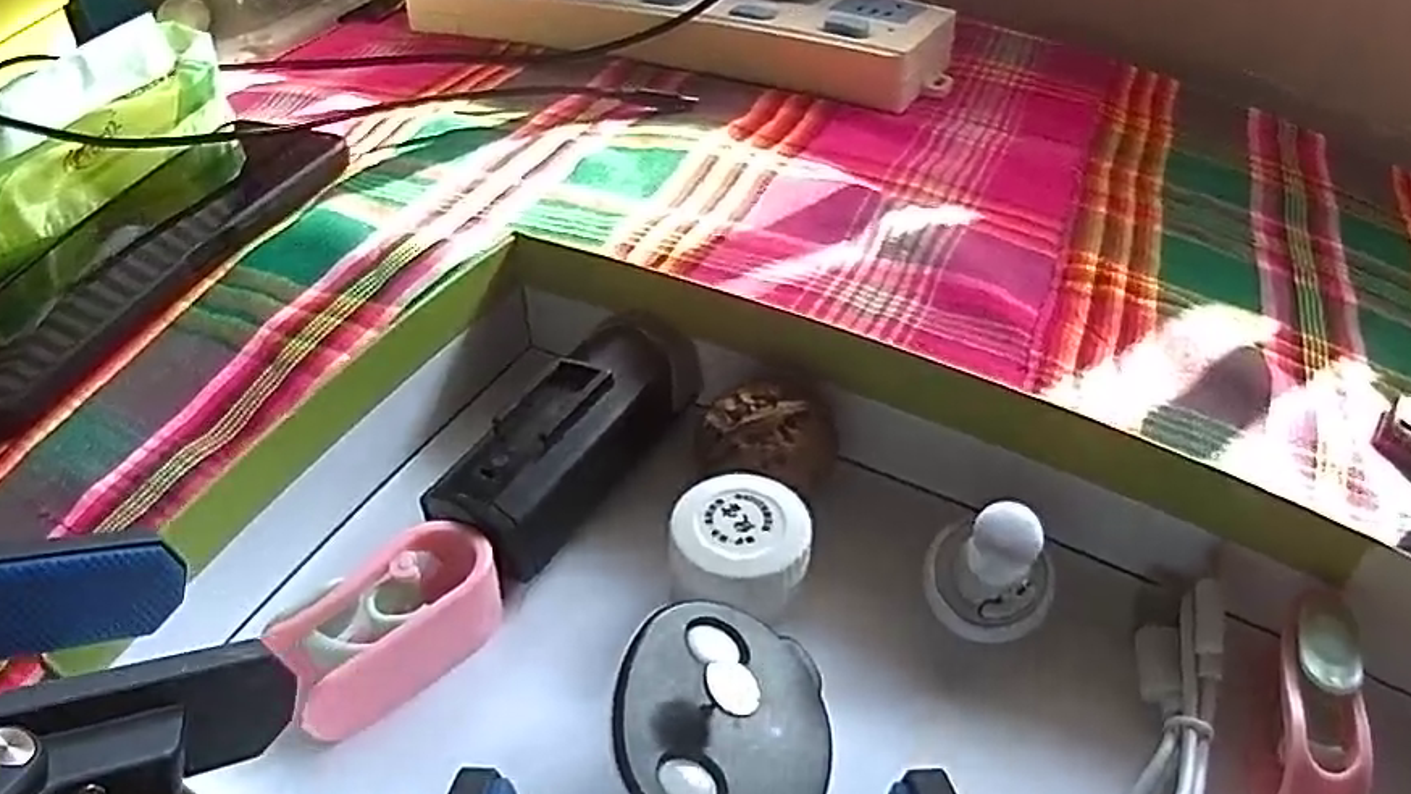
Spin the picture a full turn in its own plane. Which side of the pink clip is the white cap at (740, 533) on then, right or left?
Right.
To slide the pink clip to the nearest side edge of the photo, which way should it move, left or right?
Left.
